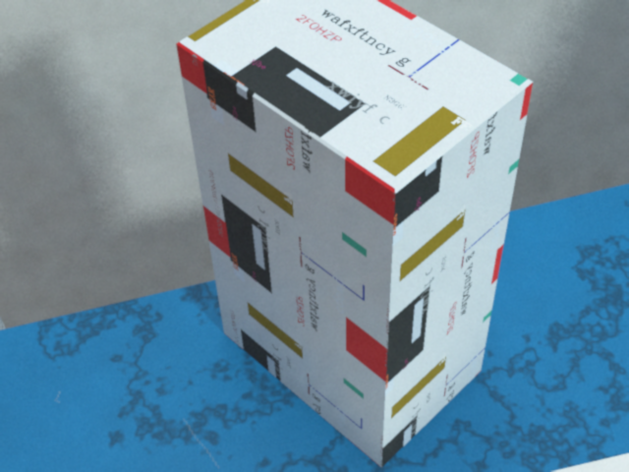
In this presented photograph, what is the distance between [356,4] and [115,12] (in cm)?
36.4

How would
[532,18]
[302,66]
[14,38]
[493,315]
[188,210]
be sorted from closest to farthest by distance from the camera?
1. [302,66]
2. [493,315]
3. [14,38]
4. [532,18]
5. [188,210]

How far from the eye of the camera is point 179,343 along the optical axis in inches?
17.78

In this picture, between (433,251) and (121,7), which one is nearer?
(433,251)

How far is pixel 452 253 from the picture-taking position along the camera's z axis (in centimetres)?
34.1

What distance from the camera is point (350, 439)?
16.42 inches

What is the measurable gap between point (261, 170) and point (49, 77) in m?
0.397

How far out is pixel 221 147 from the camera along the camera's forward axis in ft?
1.140

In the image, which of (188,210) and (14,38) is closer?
(14,38)

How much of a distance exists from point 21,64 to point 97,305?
0.268 meters

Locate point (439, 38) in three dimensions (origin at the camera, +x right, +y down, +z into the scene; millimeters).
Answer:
(39, -62, 325)

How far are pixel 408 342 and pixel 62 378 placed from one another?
0.166 meters

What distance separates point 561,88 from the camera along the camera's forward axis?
0.836 meters

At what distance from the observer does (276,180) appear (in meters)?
0.332

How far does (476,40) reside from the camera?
770mm

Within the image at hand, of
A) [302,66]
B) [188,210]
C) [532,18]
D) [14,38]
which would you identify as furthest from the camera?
[188,210]

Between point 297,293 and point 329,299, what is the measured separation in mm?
20

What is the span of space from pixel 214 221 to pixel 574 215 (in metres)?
0.191

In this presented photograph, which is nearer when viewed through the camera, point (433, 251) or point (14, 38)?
point (433, 251)

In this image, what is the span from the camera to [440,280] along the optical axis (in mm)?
346

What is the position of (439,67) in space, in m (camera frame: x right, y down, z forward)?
(0.038, -0.052, 0.317)

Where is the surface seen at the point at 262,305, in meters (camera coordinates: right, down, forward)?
(-0.020, 0.027, 0.402)

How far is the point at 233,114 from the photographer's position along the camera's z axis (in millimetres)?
328
